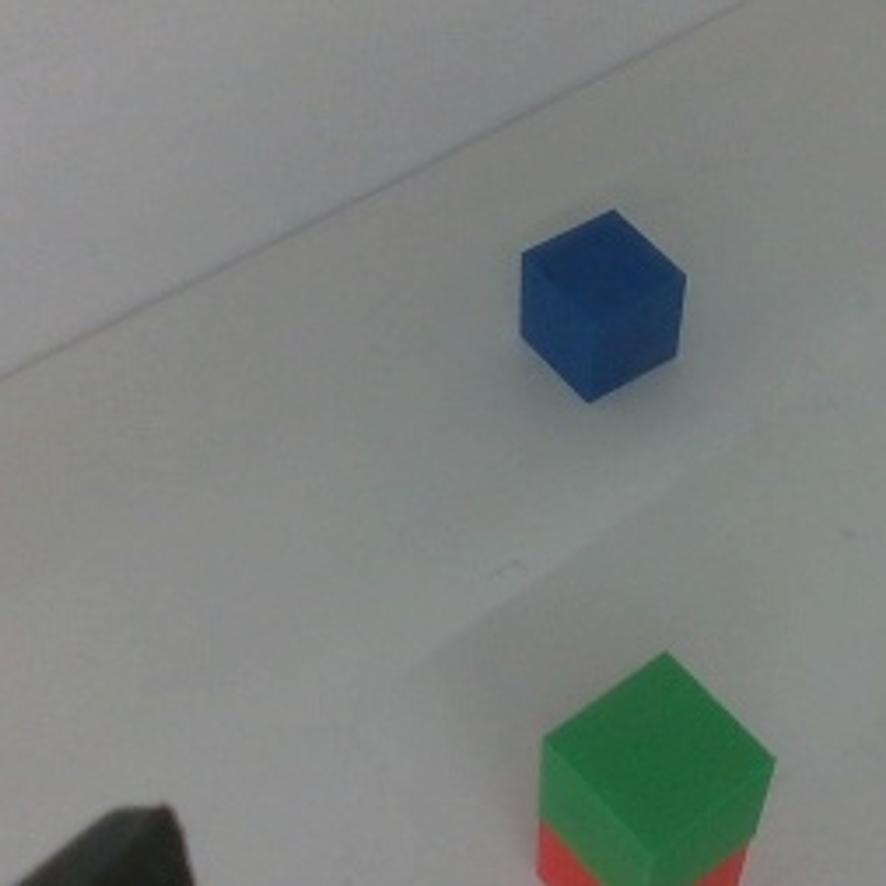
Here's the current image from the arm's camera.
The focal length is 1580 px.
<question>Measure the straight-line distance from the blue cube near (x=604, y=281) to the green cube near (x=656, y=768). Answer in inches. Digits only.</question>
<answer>10.7</answer>
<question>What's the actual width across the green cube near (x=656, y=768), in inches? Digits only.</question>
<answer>2.6</answer>
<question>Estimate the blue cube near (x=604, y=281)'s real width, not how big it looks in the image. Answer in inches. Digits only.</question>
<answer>3.0</answer>
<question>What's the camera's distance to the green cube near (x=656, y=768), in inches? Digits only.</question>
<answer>19.0</answer>
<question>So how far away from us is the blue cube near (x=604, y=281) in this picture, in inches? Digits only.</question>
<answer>27.0</answer>
